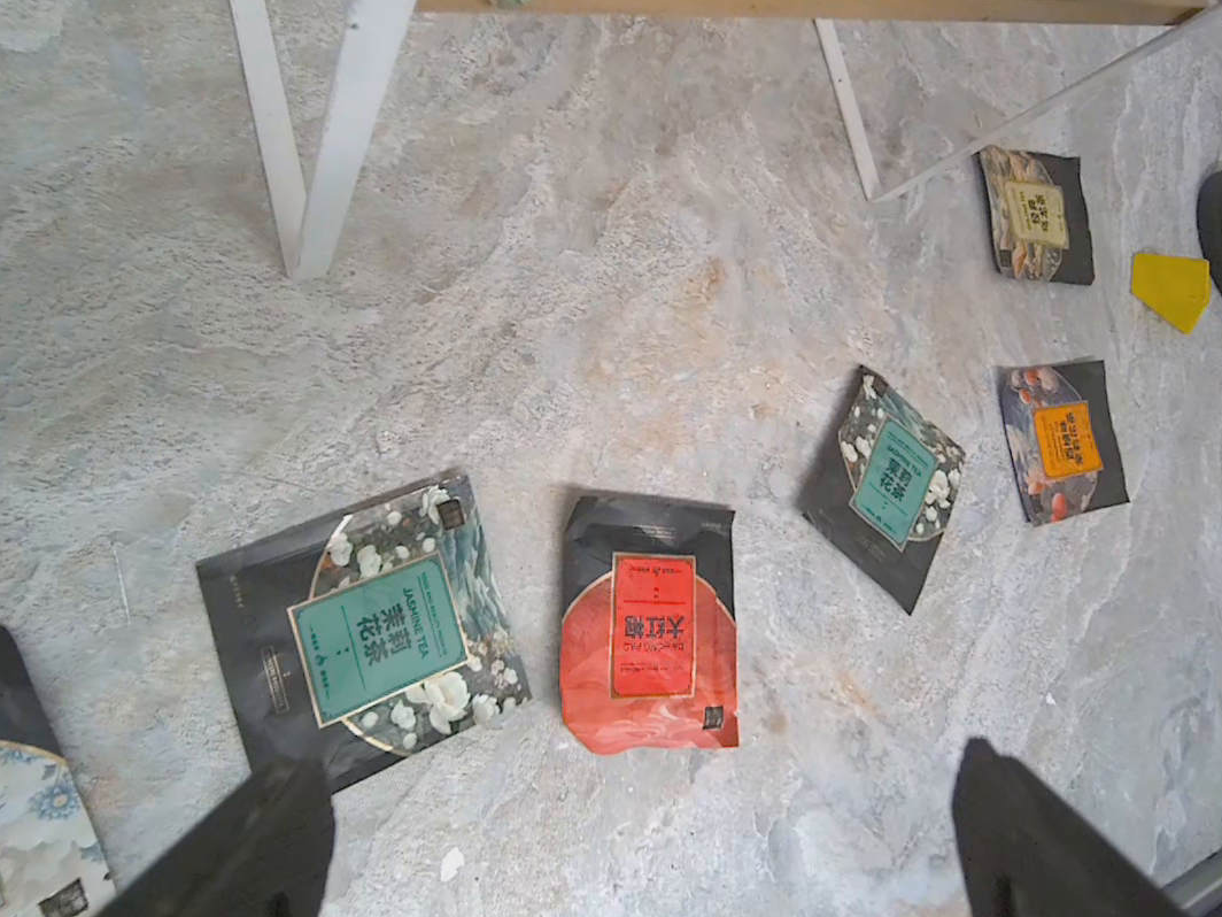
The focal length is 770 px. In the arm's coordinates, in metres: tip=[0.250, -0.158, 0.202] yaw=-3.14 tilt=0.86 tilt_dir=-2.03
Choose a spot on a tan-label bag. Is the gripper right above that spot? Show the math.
Tan-label bag: at (1037, 220)
Going straight down, the gripper lands at: (394, 657)
Offset right in the image ≈ 0.344 m
Offset up in the image ≈ 0.211 m
Image right, in the arm's axes = (cos(yaw), sin(yaw)) = (cos(-3.14), sin(-3.14)) = (-1.000, -0.002)
Image up, in the arm's axes = (-sin(yaw), cos(yaw)) = (0.002, -1.000)
Move = offset right × image right + offset up × image up = 0.344 × (-1.000, -0.002) + 0.211 × (0.002, -1.000) = (-0.344, -0.212) m
Target = tip + move = (0.250, -0.158) + (-0.344, -0.212) = (-0.094, -0.370) m
Length of the move = √((-0.344)² + (-0.212)²) = 0.404 m
Lined up (within 0.02 m)? 0.404 ≥ 0.02, so no
